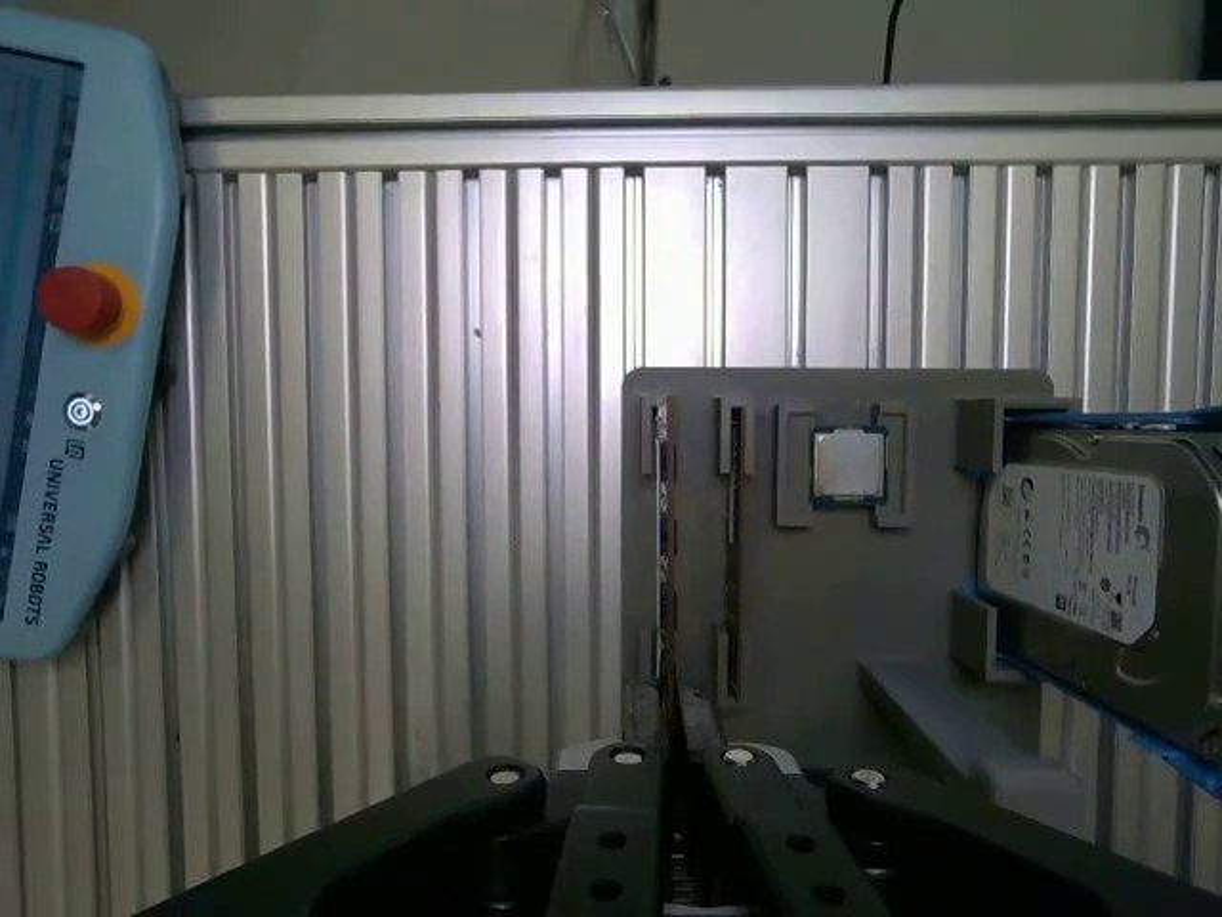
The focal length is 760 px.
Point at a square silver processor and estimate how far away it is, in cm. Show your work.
Position in the image: (850, 453)
Opposite edges: (848, 428), (848, 501)
Size in the image = 501 - 428 = 73 px
Real size ≈ 3.4 cm
Distance from the camera = focal length · real size / size in the image = 760 · 3.4 / 73 = 35.4 cm
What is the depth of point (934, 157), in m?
0.357
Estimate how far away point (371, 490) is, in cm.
37.3
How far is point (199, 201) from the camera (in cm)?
36.6
